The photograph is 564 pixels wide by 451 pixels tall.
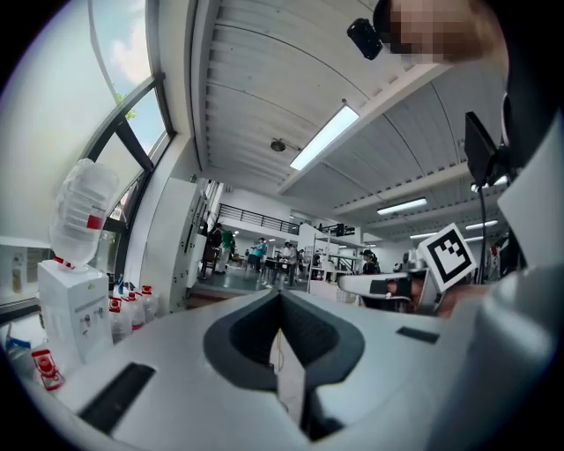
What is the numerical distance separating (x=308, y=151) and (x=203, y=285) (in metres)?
3.084

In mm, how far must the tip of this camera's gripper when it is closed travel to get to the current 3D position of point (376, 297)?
122

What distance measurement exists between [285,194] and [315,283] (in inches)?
87.36

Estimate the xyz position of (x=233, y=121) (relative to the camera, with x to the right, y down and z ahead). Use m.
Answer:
(-0.695, -1.499, 1.556)

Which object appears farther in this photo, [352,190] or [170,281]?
[352,190]

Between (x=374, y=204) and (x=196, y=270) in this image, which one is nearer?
(x=196, y=270)

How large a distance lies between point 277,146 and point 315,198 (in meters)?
2.247

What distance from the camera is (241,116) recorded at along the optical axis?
1467 mm

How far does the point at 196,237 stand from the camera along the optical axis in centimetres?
201.2

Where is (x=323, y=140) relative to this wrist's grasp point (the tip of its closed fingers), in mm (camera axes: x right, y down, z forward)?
(477, -1053, 1243)

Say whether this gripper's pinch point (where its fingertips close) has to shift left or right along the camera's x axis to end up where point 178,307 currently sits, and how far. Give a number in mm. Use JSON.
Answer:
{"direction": "left", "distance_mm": 1465}

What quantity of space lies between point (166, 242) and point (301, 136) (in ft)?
7.401

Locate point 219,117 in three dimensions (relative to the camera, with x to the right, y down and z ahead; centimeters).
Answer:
(-89.0, -154.9, 147.3)

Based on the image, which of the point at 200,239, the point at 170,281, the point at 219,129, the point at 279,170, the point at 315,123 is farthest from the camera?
the point at 279,170

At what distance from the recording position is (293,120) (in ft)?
4.817

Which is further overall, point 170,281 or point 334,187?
point 334,187

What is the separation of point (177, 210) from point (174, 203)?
0.302ft

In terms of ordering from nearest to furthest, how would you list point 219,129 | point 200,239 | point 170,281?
point 170,281 → point 219,129 → point 200,239

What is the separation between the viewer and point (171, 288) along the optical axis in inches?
46.13

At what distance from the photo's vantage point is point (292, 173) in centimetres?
261.8

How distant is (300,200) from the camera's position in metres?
3.491

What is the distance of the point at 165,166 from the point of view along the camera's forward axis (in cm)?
130.4

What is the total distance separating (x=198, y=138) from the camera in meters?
1.660

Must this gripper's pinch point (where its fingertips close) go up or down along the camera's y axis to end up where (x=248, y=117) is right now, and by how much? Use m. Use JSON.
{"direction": "up", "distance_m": 1.536}

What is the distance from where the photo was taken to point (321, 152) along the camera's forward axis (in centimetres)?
161.5

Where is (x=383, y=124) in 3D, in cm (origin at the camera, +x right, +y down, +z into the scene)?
(129.4, -129.5, 119.2)

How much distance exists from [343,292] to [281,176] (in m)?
2.610
